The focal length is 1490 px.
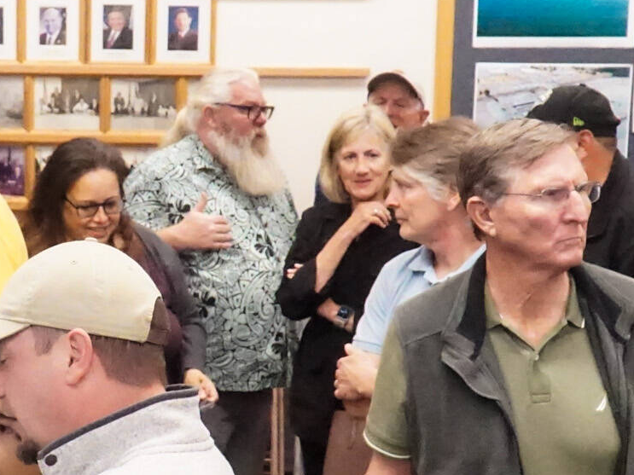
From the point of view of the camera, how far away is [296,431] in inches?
162

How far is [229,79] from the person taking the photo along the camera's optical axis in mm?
3912

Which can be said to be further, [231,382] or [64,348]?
[231,382]

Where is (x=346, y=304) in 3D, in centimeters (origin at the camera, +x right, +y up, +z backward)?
(8, -18, -398)

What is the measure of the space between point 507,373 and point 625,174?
1.38m

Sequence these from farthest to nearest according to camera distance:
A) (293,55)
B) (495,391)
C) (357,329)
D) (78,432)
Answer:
(293,55) > (357,329) > (495,391) > (78,432)

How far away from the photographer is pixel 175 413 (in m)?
1.61

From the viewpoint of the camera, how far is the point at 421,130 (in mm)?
3123

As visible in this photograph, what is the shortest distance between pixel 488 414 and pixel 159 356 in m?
0.81

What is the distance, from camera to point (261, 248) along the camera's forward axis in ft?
13.7

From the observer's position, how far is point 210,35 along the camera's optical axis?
12.8ft

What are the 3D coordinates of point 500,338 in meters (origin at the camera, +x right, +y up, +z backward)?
(0.29, -0.16, -2.37)

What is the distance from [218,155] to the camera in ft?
13.4

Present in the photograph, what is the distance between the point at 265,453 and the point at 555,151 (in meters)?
2.64

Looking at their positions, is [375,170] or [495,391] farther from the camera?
[375,170]

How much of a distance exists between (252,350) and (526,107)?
101cm

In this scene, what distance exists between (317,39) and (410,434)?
174 cm

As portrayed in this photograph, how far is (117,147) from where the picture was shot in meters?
4.20

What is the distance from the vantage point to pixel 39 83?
390 centimetres

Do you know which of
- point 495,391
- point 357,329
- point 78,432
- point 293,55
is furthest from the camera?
point 293,55

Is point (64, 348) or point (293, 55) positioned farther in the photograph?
point (293, 55)

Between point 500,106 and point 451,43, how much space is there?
20cm

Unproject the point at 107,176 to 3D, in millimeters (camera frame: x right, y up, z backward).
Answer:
(-505, 146, -3607)
